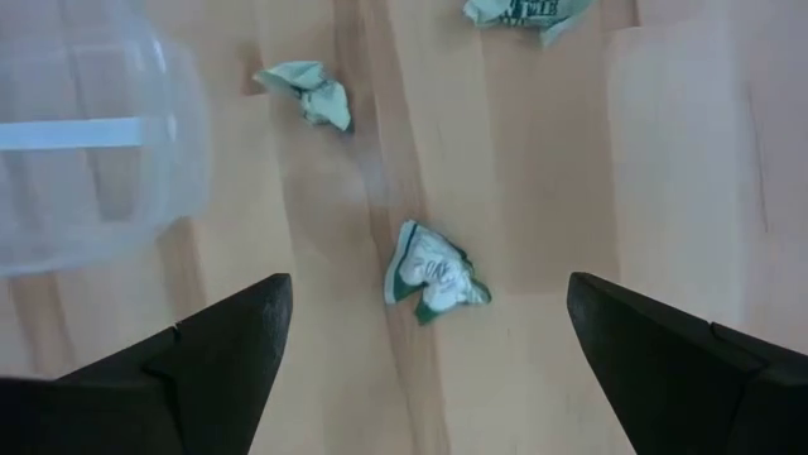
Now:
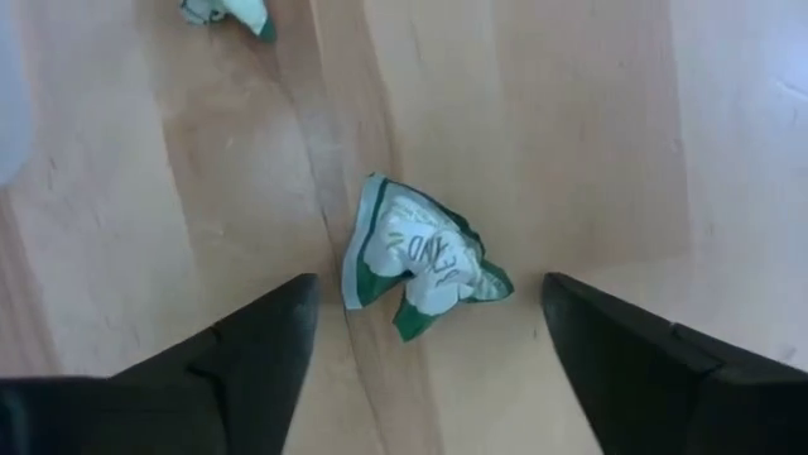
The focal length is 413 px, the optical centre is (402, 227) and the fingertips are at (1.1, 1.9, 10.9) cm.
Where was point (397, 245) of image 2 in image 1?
[419, 265]
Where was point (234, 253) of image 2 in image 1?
[322, 261]
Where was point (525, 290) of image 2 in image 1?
[501, 298]
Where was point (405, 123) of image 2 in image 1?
[431, 190]
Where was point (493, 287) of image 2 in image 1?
[478, 295]
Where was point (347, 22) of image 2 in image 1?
[398, 125]
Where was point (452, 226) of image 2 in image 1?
[456, 256]
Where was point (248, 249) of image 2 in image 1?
[330, 260]
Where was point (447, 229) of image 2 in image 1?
[452, 257]
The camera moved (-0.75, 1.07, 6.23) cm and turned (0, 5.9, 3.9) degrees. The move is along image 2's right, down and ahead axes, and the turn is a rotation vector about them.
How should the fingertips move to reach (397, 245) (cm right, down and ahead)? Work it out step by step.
Match in image 1: (419, 265)
Lens distortion: small
With the camera's turn undone = (419, 265) rotated by (0, -5.9, -3.9) degrees = (379, 265)
Shift in y = 265 - 245 = 20 px
Pixels from centre = 265 - 227 = 38 px
Depth = (focal length × move down - pixels from centre × move ahead) / shift = (413 × 1.07 - 38 × 6.23) / 20 = (441.91 - 236.74) / 20 = 205.17 / 20 = 10.3 cm
Right of the camera = (x - centre x) × depth / focal length = (397 - 402) × 10.3 / 413 = -0.1 cm
Down from the camera = (y - centre y) × depth / focal length = (245 - 227) × 10.3 / 413 = 0.4 cm
Offset = (right, down, depth) - fingertips = (-0.1, 0.4, 10.3) - (1.1, 1.9, 10.9) = (-1.2, -1.5, -0.6) cm
Between the fingers? maybe
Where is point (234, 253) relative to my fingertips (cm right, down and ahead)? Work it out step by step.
Match in image 1: (322, 261)
Lens distortion: small
With the camera's turn undone = (322, 261) rotated by (0, -5.9, -3.9) degrees = (279, 269)
Shift in x = 279 - 234 = 45 px
Pixels from centre = 279 - 402 = -123 px
Depth = (focal length × move right - pixels from centre × move ahead) / shift = (413 × (-0.75) - (-123) × 6.23) / 45 = (-309.75 - (-766.29)) / 45 = 456.54 / 45 = 10.1 cm
Right of the camera = (x - centre x) × depth / focal length = (234 - 402) × 10.1 / 413 = -4.1 cm
Down from the camera = (y - centre y) × depth / focal length = (253 - 227) × 10.1 / 413 = 0.6 cm
Offset = (right, down, depth) - fingertips = (-4.1, 0.6, 10.1) - (1.1, 1.9, 10.9) = (-5.2, -1.3, -0.8) cm
Between the fingers? no
